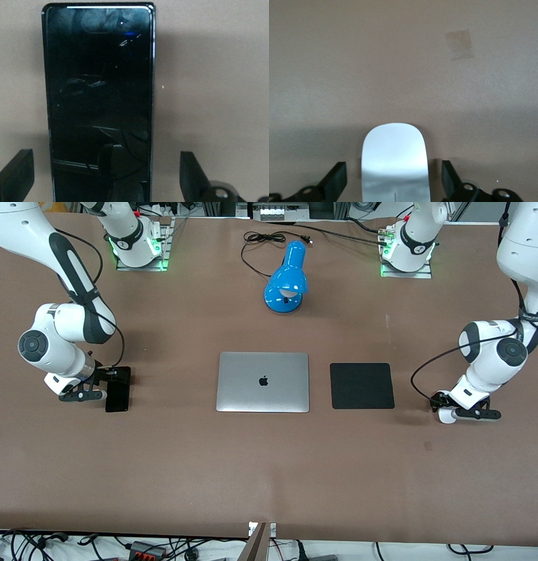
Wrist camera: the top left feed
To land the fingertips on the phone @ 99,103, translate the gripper 6 millimeters to the left, 35 millimeters up and 3 millimeters forward.
